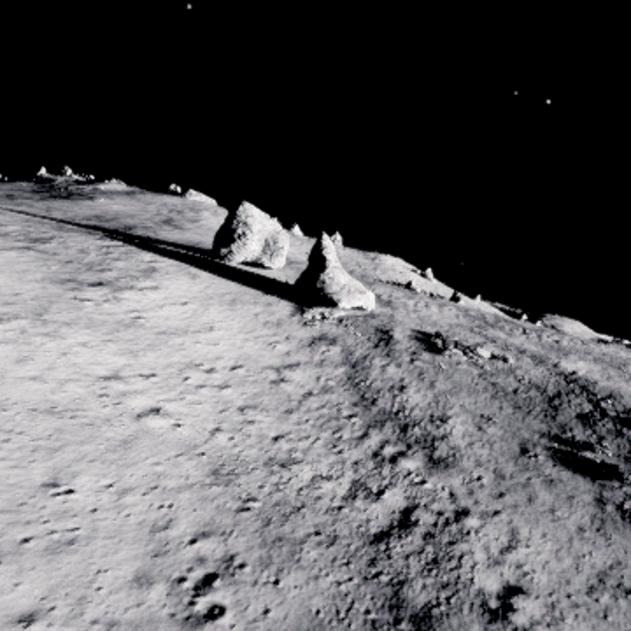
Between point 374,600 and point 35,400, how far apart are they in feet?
46.2

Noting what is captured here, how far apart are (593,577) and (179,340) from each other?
2284 centimetres

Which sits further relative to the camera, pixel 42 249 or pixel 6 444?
pixel 42 249

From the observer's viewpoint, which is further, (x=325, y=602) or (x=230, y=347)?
(x=230, y=347)

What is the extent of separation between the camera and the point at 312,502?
2165cm

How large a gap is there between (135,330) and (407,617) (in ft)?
70.8

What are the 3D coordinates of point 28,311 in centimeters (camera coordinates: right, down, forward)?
(-1504, -20, 2868)

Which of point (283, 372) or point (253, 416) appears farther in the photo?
point (283, 372)

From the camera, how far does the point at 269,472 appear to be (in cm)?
2281

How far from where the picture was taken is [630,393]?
42816mm

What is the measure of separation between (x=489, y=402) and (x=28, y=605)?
29823 millimetres

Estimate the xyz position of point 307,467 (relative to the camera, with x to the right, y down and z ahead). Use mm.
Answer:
(-389, 6483, 24242)

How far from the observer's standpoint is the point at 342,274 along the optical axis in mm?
47126

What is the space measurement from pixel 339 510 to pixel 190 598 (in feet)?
27.2

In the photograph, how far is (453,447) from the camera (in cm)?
2982

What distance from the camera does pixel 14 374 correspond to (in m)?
22.3

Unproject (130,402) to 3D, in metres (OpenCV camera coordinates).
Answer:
(-8.07, 3.79, 24.17)

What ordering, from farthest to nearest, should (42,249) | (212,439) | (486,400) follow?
1. (42,249)
2. (486,400)
3. (212,439)

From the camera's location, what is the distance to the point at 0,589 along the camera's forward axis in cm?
1215

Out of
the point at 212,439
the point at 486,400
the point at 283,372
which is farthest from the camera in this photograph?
the point at 486,400

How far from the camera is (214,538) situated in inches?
677

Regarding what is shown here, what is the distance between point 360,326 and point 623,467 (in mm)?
20208

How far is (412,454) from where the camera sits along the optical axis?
28027 millimetres
